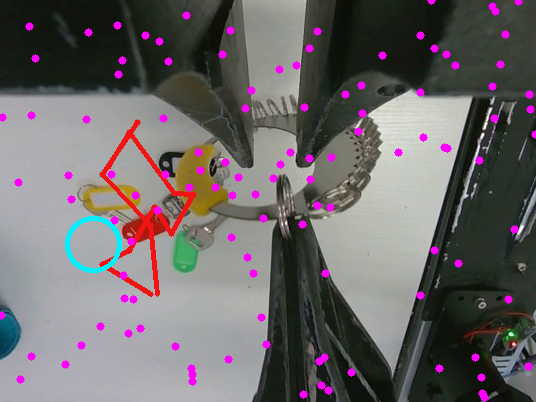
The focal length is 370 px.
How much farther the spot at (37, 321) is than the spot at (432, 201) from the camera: 2.6 inches.
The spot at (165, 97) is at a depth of 3.2 inches.
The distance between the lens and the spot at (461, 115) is 11.4 inches.
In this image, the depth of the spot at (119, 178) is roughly 12.3 inches.
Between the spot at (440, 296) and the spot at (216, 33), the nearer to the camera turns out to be the spot at (216, 33).
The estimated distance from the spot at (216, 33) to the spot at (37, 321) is 17.2 inches.
